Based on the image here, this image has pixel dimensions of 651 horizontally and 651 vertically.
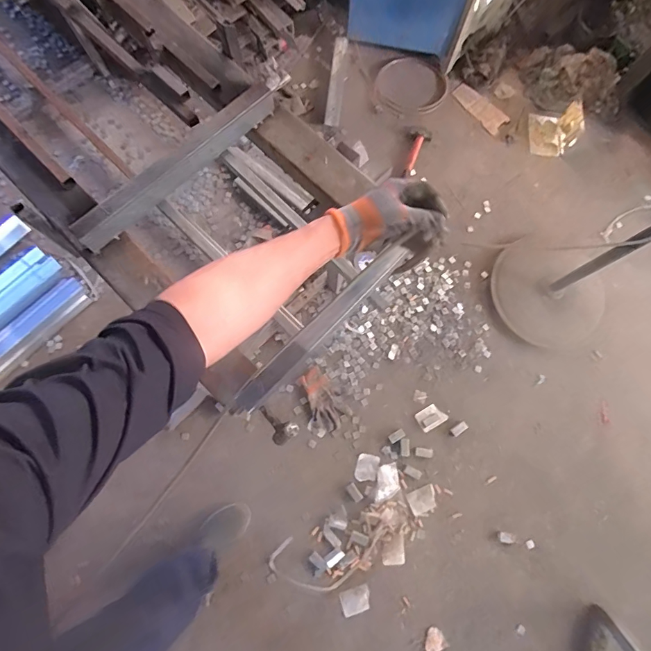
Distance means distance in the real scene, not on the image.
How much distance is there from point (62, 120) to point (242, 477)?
67.41 inches

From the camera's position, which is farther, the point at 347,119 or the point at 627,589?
the point at 347,119

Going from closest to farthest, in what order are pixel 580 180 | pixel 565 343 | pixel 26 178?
pixel 26 178
pixel 565 343
pixel 580 180

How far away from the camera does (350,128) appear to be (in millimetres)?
1827

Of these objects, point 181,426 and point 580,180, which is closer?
point 181,426

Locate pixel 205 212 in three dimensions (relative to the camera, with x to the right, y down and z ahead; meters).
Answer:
(-0.495, -0.466, 1.664)

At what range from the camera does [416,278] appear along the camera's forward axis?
1.587 metres

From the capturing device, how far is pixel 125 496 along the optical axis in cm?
131.0

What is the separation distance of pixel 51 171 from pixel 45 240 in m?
1.131

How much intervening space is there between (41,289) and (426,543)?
164.6cm

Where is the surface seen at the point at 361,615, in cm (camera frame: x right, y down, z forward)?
(11.7, 92.8, 129.7)

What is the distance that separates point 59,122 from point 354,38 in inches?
54.37

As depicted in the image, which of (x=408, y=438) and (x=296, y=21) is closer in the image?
(x=408, y=438)

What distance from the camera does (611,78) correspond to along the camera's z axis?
189.6 centimetres

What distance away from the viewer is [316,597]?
4.267 feet

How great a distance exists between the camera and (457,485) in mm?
1406

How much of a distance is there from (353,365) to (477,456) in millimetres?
544

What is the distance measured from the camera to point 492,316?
1560 millimetres

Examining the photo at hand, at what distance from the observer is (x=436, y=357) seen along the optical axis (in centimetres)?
149.9

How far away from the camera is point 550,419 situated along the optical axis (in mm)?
1478

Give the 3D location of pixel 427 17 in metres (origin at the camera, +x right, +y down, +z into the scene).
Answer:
(0.446, -1.340, 1.763)

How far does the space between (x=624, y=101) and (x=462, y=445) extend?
5.761 ft

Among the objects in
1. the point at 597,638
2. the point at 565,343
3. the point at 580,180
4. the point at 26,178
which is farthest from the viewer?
the point at 580,180
